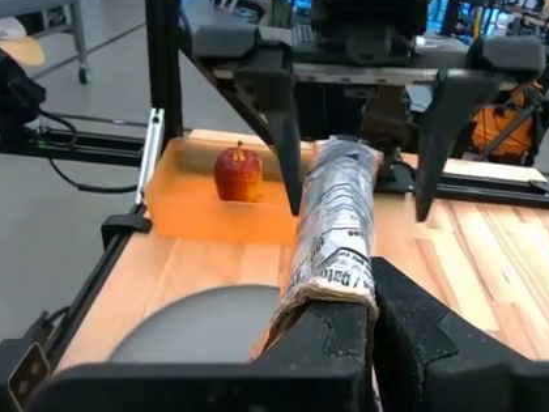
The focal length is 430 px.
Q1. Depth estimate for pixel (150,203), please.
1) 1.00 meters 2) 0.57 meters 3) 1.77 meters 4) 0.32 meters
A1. 2

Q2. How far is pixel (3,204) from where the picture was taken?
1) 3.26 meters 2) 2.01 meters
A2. 2

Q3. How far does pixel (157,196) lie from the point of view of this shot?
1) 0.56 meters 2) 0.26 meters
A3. 1

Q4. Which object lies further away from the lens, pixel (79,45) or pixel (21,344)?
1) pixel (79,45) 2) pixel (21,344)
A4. 1

